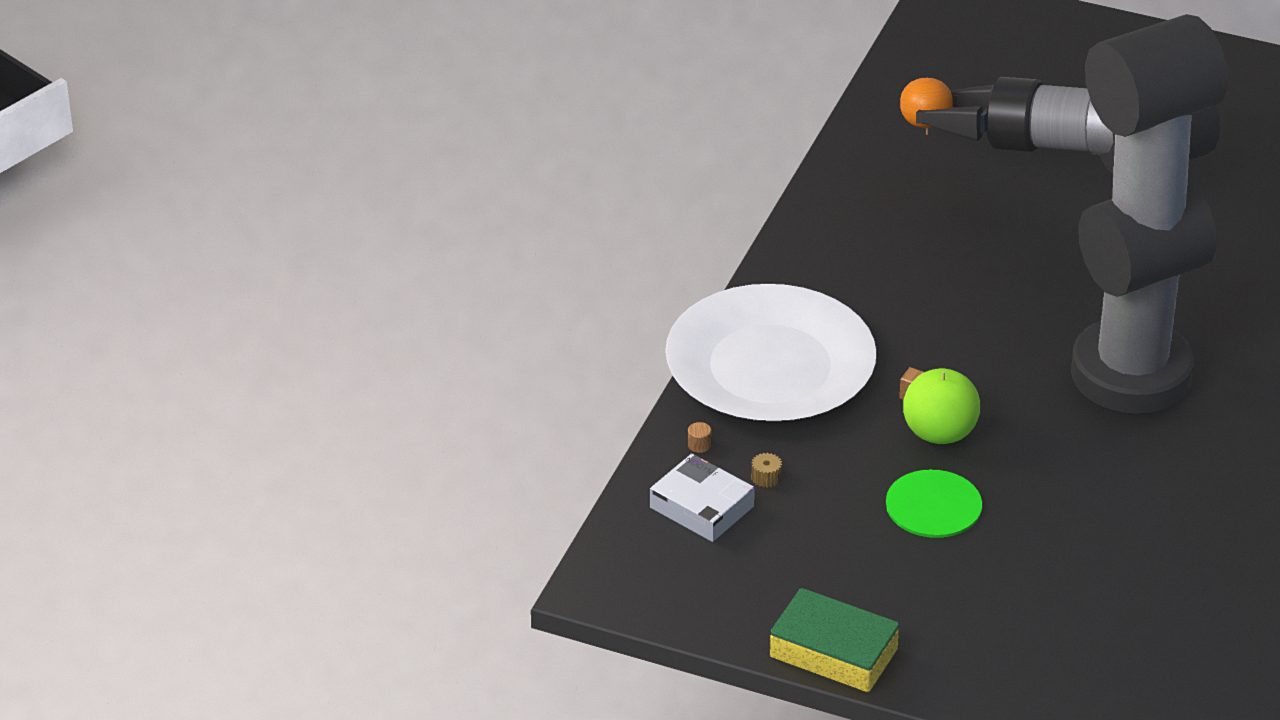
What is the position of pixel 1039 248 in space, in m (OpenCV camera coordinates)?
(0.460, -0.129, 4.126)

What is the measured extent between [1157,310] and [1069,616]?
1.248 feet

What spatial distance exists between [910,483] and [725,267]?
1280mm

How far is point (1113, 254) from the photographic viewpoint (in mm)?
3791

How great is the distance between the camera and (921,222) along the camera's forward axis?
13.658ft

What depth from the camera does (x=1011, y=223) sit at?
13.653 feet

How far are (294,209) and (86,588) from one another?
808 millimetres

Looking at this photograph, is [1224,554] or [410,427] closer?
[1224,554]

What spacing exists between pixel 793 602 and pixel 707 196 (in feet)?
5.328

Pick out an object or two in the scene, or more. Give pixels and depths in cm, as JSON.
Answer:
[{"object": "plate", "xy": [770, 352], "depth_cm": 398.0}, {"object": "sponge", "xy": [834, 639], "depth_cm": 359.2}]

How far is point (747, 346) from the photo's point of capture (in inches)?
157.02

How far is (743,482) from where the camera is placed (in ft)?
12.406

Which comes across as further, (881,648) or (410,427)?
(410,427)

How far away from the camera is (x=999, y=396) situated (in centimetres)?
393.0

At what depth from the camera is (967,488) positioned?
381.1 centimetres

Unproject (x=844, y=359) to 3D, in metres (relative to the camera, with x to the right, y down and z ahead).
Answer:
(0.226, -0.001, 3.963)

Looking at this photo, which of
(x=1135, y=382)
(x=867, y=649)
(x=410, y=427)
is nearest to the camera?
(x=867, y=649)

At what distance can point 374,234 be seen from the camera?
16.786 ft
